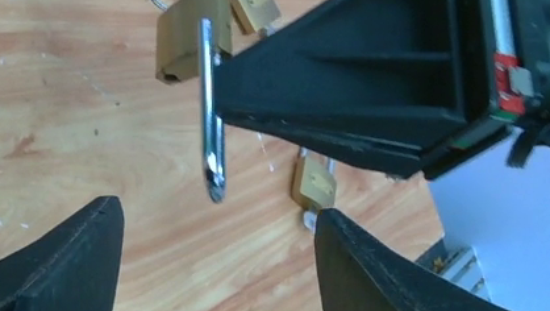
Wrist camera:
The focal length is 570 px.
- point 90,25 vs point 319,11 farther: point 90,25
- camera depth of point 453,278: 71.1 centimeters
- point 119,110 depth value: 37.0 centimeters
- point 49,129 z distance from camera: 32.5 centimeters
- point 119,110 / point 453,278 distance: 49.8 centimeters
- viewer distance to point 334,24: 19.6 centimeters
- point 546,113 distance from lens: 21.5 centimeters
